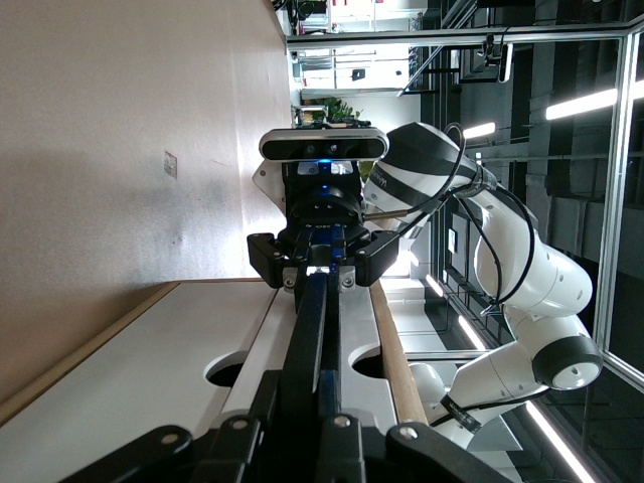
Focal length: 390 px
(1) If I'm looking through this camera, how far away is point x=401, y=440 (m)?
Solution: 0.106 m
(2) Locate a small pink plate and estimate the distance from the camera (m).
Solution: not visible
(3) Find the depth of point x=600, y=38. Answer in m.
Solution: 1.278 m
